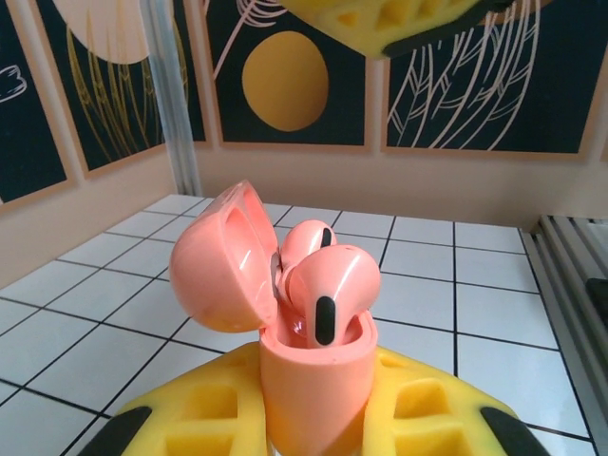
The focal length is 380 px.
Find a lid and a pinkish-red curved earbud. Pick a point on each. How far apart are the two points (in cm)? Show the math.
Lid: pixel (224, 258), depth: about 5.9 cm
Pinkish-red curved earbud: pixel (334, 284), depth: about 6.5 cm
Offset in the image plane: about 1.8 cm
Depth offset = 6.5 - 5.9 = 0.6 cm
Straight-line distance = sqrt(offset in the image plane^2 + depth offset^2) = sqrt(1.8^2 + 0.6^2) = 1.9 cm
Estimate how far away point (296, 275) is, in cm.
7.0
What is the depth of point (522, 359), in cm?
36.9
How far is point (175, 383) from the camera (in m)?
0.070
